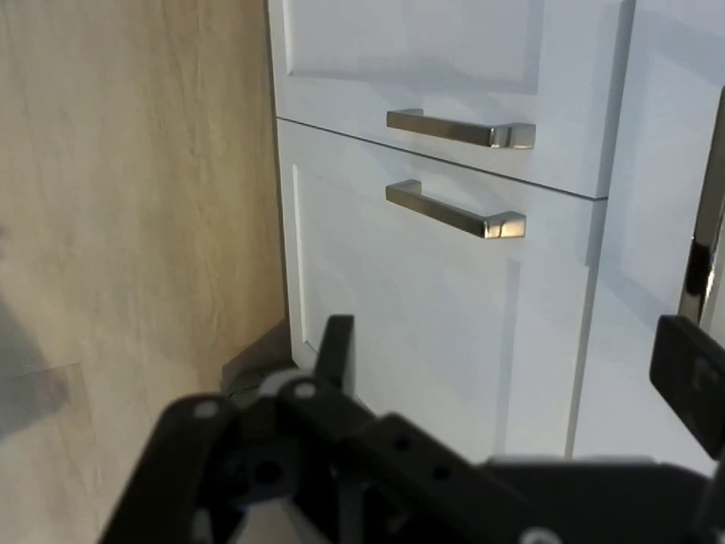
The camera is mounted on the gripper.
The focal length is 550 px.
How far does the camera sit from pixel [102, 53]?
75.5 centimetres

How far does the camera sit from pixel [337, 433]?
9.7 centimetres

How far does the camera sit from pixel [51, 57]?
73.3 centimetres

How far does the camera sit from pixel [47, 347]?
84.1 centimetres

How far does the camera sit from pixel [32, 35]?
71.6 centimetres

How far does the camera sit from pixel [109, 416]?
91.8 centimetres

